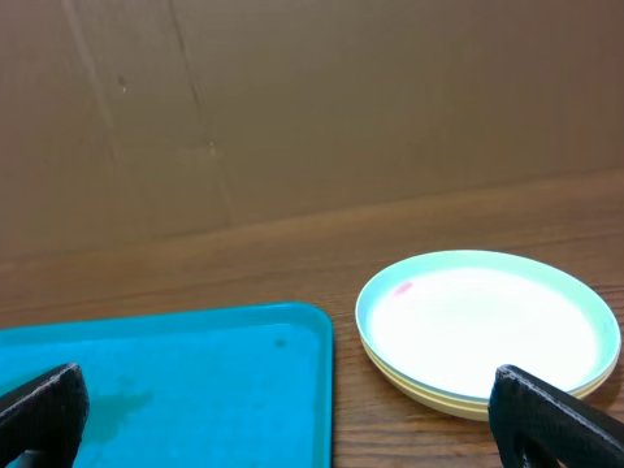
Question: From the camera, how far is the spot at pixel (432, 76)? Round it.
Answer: Approximately 55 cm.

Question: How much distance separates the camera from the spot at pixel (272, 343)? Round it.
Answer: Approximately 38 cm.

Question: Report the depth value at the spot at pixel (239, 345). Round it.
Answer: Approximately 39 cm.

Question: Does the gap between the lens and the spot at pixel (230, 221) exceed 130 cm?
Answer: No.

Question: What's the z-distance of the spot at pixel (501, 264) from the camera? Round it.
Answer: Approximately 39 cm.

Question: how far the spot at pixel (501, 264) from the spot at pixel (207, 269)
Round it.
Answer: Approximately 34 cm.

